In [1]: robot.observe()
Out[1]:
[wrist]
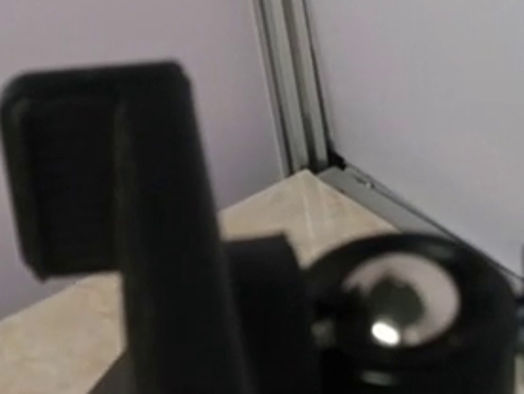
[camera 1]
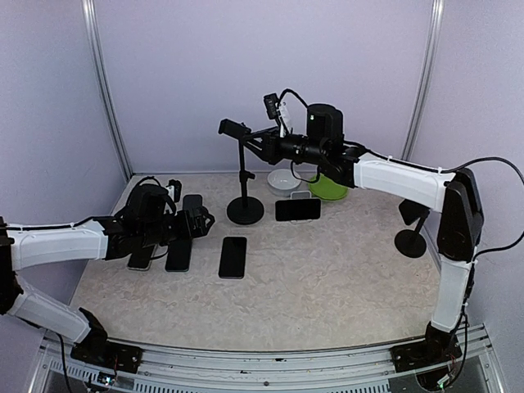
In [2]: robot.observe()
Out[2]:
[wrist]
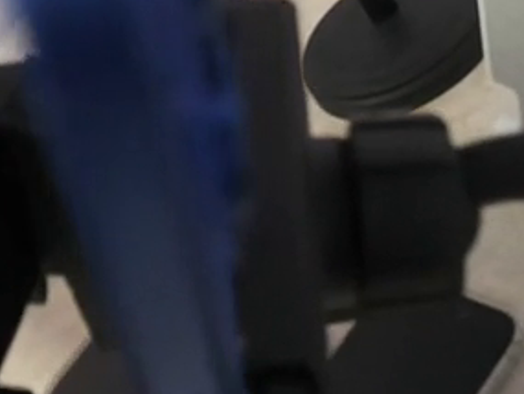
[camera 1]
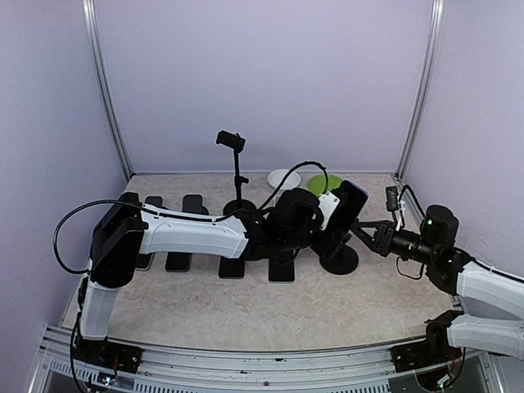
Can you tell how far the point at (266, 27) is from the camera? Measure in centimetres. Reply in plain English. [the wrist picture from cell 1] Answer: 76.3 cm from the camera.
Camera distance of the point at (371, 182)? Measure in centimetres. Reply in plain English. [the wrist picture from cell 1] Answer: Approximately 78.4 cm.
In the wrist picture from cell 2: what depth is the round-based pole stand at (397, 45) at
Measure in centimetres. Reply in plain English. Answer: 46.8 cm, roughly.
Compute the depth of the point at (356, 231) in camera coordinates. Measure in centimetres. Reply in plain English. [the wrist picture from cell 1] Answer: Looks like 70.8 cm.
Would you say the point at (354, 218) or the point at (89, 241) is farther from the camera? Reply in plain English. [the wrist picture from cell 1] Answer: The point at (354, 218).
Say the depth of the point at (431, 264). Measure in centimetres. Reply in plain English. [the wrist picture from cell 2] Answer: I'd say 12.0 cm.
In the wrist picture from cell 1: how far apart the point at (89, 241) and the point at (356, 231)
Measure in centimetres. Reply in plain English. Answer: About 59.5 cm.
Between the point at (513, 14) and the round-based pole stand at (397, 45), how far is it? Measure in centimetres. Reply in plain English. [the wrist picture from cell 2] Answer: ~12.4 cm
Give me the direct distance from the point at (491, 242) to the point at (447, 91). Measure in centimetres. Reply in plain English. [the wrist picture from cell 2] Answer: Looks like 10.3 cm.
